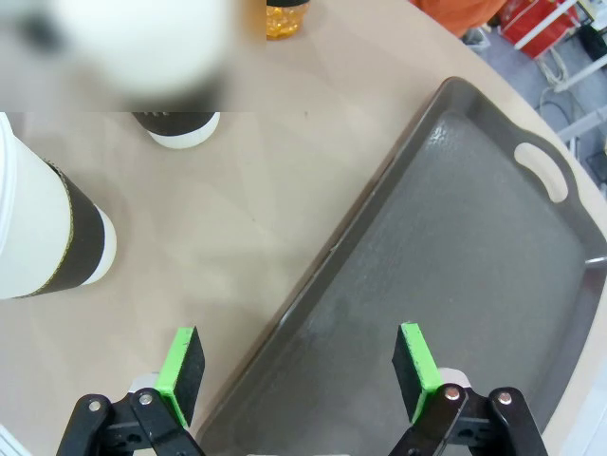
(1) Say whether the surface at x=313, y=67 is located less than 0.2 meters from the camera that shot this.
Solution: no
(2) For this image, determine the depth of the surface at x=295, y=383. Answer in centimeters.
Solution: Somewhere near 23.8 centimeters.
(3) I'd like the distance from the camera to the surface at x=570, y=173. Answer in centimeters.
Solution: Estimated at 27.9 centimeters.
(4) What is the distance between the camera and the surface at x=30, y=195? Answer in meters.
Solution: About 0.103 meters from the camera.
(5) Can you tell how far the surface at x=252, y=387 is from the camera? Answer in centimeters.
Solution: I'd say 22.6 centimeters.
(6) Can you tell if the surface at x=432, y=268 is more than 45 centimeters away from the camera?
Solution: no
